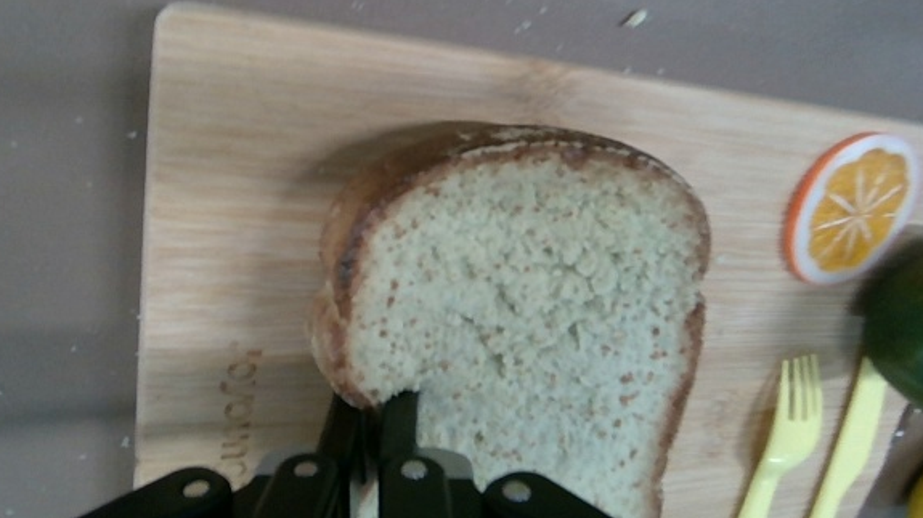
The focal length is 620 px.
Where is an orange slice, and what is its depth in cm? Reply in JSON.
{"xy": [853, 202], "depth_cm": 21.8}
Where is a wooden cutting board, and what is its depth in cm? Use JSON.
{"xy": [272, 108], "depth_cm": 15.2}
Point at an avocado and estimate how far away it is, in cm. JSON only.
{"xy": [894, 295], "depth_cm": 22.1}
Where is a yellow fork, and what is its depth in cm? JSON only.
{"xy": [798, 403], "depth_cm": 24.1}
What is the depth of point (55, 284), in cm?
16.2
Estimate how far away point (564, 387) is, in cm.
15.6
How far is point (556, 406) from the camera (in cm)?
15.7
